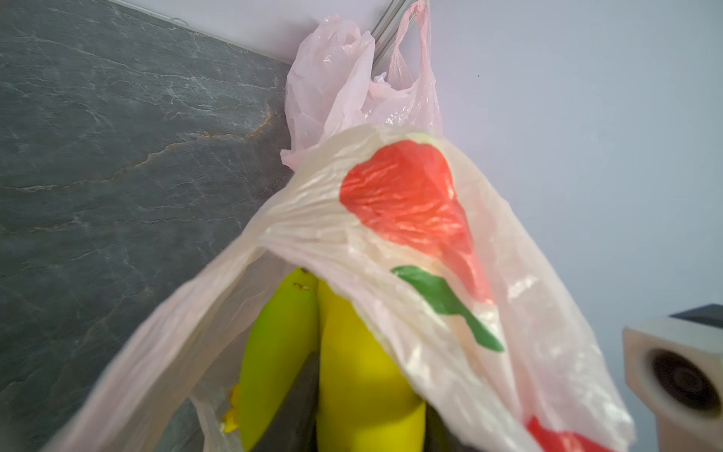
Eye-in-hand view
does the plastic bag at (335, 99) fall within 100 mm of gripper tips
(yes/no)
no
